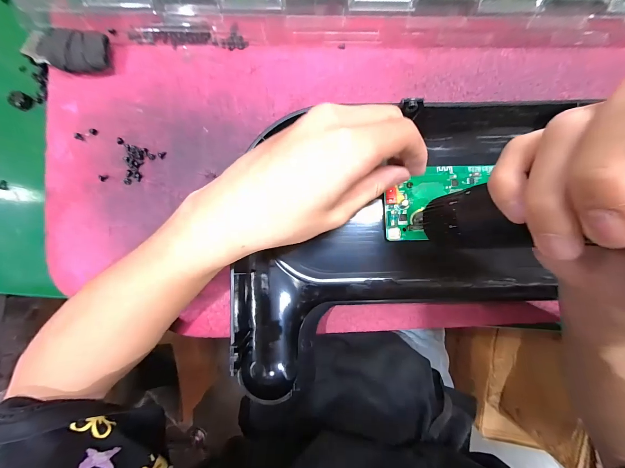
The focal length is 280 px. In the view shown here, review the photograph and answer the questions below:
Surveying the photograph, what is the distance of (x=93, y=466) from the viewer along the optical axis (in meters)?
0.187

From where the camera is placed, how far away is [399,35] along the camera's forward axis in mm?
245

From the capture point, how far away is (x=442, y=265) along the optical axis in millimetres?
256

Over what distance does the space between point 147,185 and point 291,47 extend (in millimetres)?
173

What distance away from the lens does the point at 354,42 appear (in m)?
0.245

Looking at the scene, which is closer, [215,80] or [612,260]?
[612,260]

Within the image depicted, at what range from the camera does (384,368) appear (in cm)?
38.1

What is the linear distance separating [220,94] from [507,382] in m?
0.863

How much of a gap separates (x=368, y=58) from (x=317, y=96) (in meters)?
0.056

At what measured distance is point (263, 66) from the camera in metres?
0.246

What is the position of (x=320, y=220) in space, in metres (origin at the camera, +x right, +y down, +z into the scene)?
(0.004, -0.007, 0.155)

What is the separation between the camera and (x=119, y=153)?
232 mm

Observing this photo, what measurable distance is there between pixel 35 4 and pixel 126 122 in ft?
0.370

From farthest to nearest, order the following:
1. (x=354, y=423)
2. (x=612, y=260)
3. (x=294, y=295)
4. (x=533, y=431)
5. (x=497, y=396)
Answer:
(x=497, y=396) > (x=533, y=431) > (x=354, y=423) > (x=294, y=295) > (x=612, y=260)

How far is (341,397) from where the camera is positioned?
0.365 meters

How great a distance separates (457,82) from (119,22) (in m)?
0.297

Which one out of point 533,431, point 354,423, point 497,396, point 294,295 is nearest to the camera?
point 294,295

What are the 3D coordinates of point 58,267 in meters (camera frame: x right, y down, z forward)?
(-0.207, 0.028, 0.226)

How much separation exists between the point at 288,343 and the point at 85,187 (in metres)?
0.210

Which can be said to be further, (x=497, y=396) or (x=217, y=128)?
(x=497, y=396)

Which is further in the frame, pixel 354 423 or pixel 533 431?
pixel 533 431

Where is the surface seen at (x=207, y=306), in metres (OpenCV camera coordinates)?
(-0.086, 0.060, 0.227)

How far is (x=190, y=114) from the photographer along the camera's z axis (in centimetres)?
24.0
